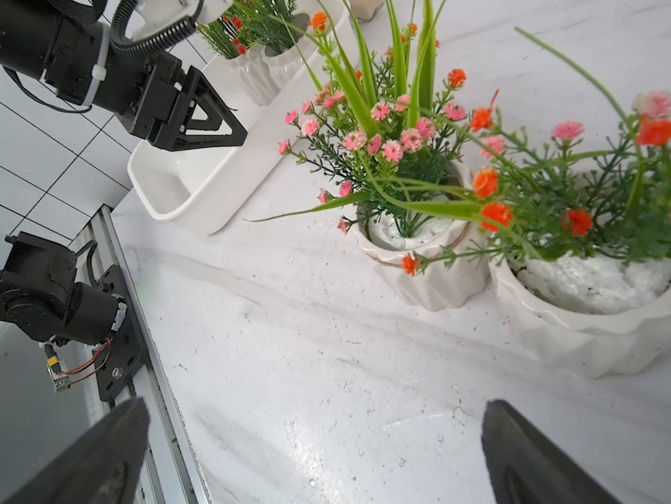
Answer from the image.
gripper advance to level with the potted gypsophila at column 380, row 139	11.0 centimetres
gripper advance to level with the small pot at column 587, row 344	5.9 centimetres
the small pot at column 587, row 344 lateral side relative to the gripper	Right
horizontal and vertical TCP correction for the potted gypsophila at column 380, row 139	3.2 centimetres right / 4.4 centimetres up
